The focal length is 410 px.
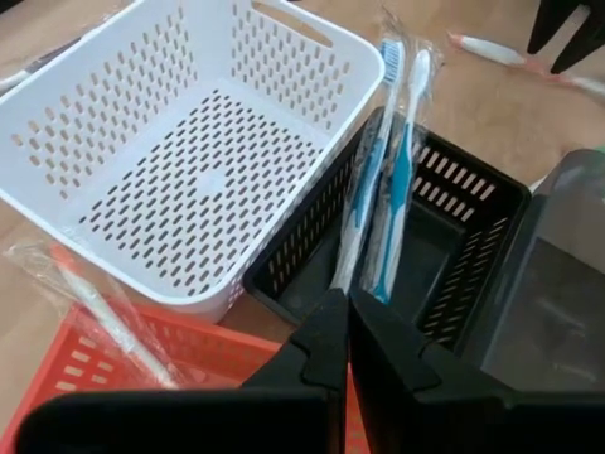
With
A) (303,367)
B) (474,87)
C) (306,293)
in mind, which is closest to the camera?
(303,367)

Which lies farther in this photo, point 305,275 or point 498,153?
point 498,153

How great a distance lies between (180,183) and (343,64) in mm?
134

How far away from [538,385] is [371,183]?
0.16 meters

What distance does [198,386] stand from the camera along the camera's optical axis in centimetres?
22.2

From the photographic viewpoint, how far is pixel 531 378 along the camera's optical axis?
0.25 metres

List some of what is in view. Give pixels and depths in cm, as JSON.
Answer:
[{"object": "orange basket", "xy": [202, 351], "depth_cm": 20.2}, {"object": "black basket", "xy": [466, 202], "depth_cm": 27.8}]

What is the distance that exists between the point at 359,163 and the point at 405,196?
3.5 centimetres

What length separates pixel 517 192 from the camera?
0.824ft

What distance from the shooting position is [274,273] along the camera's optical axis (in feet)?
0.75

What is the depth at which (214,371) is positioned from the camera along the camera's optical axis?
0.22 m

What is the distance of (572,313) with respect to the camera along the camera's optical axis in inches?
10.82

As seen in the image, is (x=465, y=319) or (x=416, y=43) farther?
(x=416, y=43)

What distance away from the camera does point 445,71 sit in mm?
370

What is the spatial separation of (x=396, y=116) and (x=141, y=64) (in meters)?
0.17

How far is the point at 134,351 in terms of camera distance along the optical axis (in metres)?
0.18

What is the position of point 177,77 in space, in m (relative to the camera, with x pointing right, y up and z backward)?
(-0.091, 0.109, -0.297)

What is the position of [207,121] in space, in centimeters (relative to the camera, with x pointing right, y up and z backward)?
(-7.2, 7.9, -30.9)
